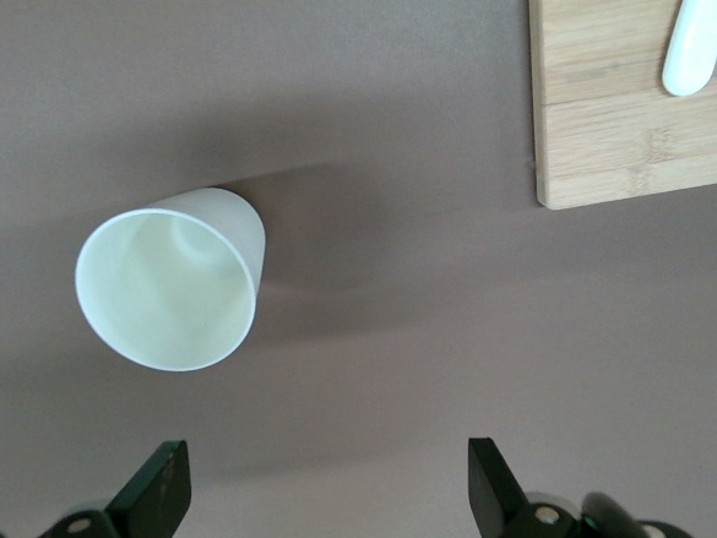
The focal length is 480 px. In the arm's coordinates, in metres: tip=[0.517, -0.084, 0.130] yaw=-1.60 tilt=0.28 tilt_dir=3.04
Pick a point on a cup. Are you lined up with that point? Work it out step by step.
Cup: pixel (169, 271)
Where the gripper would land: (343, 287)
Offset right in the picture ≈ -0.094 m
Offset up in the picture ≈ 0.020 m
Picture right, in the arm's axes = (cos(yaw), sin(yaw)) = (cos(-1.60), sin(-1.60)) = (-0.029, -1.000)
Picture up, in the arm's axes = (-sin(yaw), cos(yaw)) = (1.000, -0.029)
Move = offset right · picture right + offset up · picture up = -0.094 · (-0.029, -1.000) + 0.020 · (1.000, -0.029) = (0.023, 0.093) m
New position = tip + move = (0.517, -0.084) + (0.023, 0.093) = (0.540, 0.009) m
Distance to move = √(0.023² + 0.093²) = 0.096 m
Lined up (within 0.02 m)? 0.096 ≥ 0.02, so no
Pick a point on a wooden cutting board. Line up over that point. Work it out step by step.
Wooden cutting board: pixel (617, 137)
Where the gripper would land: (343, 287)
Offset right in the picture ≈ 0.141 m
Offset up in the picture ≈ 0.088 m
Picture right, in the arm's axes = (cos(yaw), sin(yaw)) = (cos(-1.60), sin(-1.60)) = (-0.029, -1.000)
Picture up, in the arm's axes = (-sin(yaw), cos(yaw)) = (1.000, -0.029)
Move = offset right · picture right + offset up · picture up = 0.141 · (-0.029, -1.000) + 0.088 · (1.000, -0.029) = (0.084, -0.144) m
New position = tip + move = (0.517, -0.084) + (0.084, -0.144) = (0.601, -0.228) m
Distance to move = √(0.084² + (-0.144)²) = 0.167 m
Lined up before moving (within 0.02 m)? 0.167 ≥ 0.02, so no
